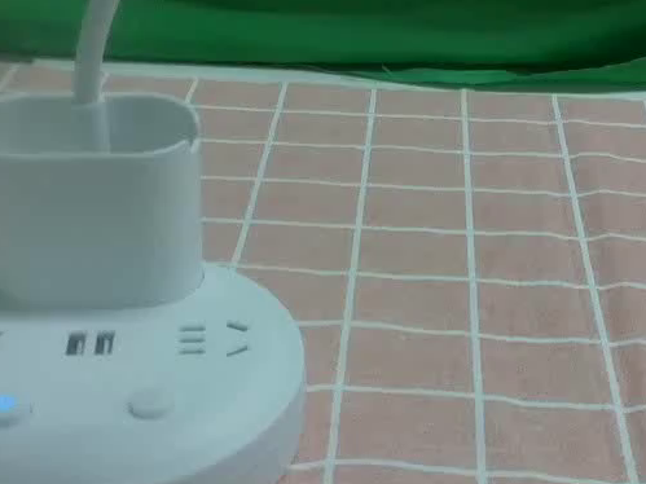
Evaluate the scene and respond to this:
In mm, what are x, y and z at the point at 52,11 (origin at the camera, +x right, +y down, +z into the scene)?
(-146, -125, 659)

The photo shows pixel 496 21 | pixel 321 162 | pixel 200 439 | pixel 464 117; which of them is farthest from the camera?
pixel 496 21

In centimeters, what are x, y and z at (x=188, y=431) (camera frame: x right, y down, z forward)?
(-3.9, 5.5, 33.7)

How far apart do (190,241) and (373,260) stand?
4.11 inches

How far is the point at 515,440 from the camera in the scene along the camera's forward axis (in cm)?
37.7

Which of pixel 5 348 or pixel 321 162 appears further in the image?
pixel 321 162

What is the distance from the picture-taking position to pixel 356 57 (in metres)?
0.666

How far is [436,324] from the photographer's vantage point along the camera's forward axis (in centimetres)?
43.5

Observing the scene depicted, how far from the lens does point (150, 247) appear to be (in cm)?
38.3

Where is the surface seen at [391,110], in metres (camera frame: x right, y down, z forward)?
(0.035, -0.067, 0.607)

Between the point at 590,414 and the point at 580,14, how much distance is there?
33.0cm

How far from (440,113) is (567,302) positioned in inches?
7.19

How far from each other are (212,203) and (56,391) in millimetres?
180

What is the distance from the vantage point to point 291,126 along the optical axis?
589 millimetres

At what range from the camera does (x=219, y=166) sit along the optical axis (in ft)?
1.797

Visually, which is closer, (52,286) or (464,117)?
(52,286)

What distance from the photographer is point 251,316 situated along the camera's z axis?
389 mm

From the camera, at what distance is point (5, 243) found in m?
0.382

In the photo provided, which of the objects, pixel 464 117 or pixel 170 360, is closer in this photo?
pixel 170 360

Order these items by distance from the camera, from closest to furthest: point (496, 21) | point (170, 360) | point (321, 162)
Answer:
point (170, 360), point (321, 162), point (496, 21)

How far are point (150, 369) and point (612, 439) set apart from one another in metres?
0.151

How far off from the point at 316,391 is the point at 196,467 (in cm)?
7.9

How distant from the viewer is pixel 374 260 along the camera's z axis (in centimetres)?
47.5
